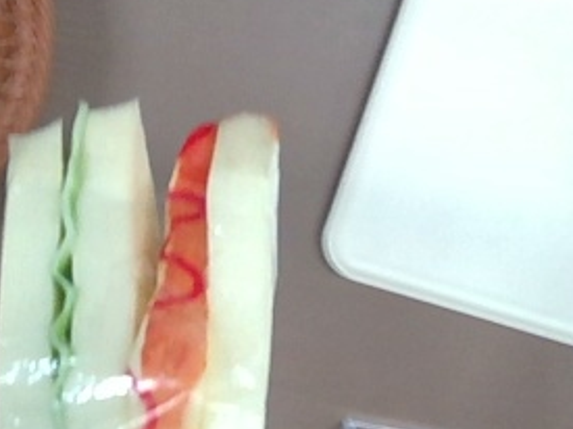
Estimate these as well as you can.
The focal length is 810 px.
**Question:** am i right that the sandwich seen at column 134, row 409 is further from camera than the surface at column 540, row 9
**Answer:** no

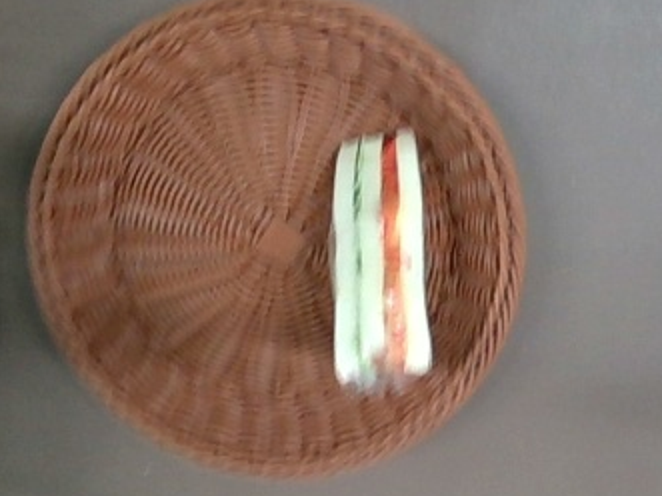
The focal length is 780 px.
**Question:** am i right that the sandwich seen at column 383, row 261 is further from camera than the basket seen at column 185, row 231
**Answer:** no

